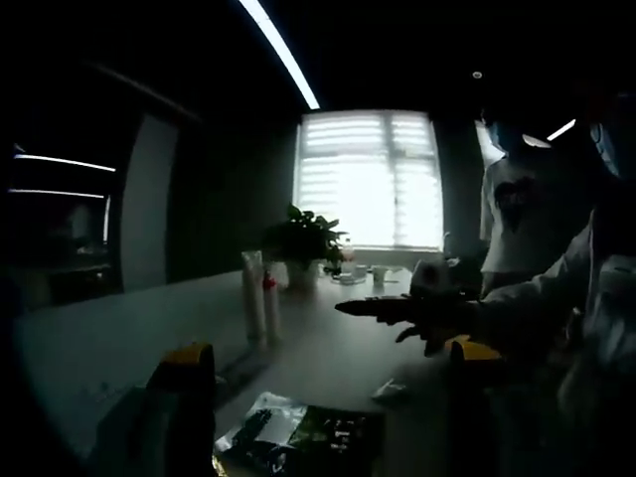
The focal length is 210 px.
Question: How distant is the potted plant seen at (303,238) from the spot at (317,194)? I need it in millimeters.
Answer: It comes to 1724 millimeters.

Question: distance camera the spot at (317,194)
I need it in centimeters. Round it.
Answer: The depth is 253 centimeters.

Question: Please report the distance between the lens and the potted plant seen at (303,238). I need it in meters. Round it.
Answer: It's 0.93 meters away.

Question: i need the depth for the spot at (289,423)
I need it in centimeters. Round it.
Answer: Close to 18 centimeters.

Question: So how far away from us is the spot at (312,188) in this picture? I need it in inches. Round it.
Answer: The spot at (312,188) sits about 100 inches away.

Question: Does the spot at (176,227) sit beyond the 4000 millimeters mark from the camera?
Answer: Nope.

